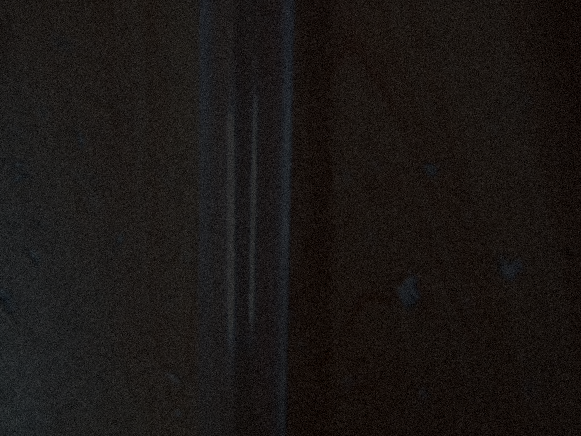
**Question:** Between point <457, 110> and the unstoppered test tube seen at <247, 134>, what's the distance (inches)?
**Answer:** 1.4 in

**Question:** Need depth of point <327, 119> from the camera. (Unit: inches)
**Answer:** 3.5 in

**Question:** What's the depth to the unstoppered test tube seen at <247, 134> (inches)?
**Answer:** 3.4 in

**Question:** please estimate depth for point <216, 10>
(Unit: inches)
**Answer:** 3.2 in

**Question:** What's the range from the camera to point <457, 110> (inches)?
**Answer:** 3.6 in

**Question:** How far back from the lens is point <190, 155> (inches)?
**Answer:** 3.4 in

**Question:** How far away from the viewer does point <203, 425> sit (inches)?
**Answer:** 3.8 in

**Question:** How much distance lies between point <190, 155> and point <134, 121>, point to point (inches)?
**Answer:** 0.4 in

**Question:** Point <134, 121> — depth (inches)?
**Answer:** 3.4 in

